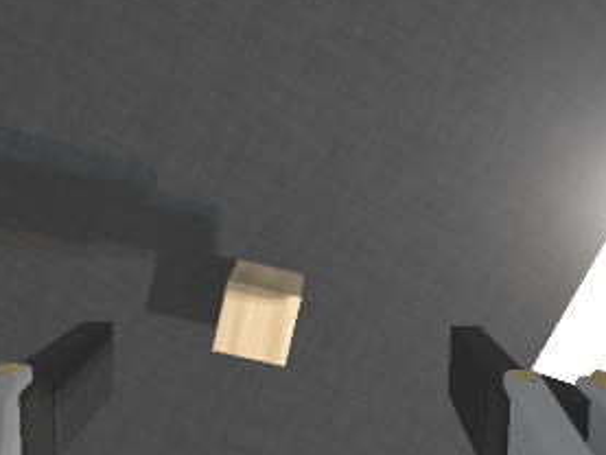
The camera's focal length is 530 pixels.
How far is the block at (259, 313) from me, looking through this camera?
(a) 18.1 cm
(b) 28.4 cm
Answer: a
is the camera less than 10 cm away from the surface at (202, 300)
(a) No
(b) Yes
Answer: a
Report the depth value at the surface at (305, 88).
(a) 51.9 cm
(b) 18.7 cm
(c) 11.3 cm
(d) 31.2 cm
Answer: b
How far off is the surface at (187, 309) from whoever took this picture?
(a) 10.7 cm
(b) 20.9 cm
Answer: b
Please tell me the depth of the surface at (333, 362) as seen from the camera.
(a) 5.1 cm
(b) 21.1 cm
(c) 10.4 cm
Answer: b
